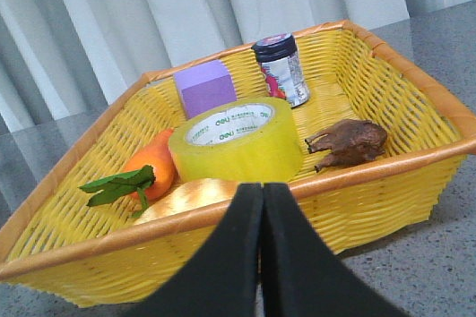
1. Of the two ends of the x-interval covering the carrot and the tape, which, right or left, is set by the tape?
right
2. If the carrot were moved slightly rightward in the frame, would it get farther from the tape in the image?
no
3. Suppose the photo fades out column by column, beginning on the left. Is the yellow basket located at x=398, y=162 gone before the middle of the picture?
no
4. Sorting detections by x ascending, would the yellow basket located at x=398, y=162 come after or before an object sitting exactly at the image centre?
after
